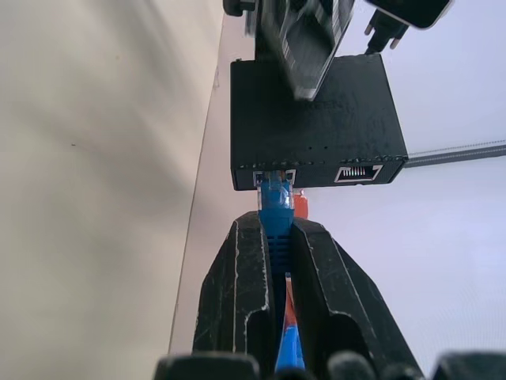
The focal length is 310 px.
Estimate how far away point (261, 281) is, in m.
0.06
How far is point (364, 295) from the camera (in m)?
0.06
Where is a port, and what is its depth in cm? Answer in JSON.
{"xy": [366, 173], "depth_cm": 10.5}
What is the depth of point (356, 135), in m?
0.10
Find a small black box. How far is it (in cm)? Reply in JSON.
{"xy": [340, 138], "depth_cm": 10.2}
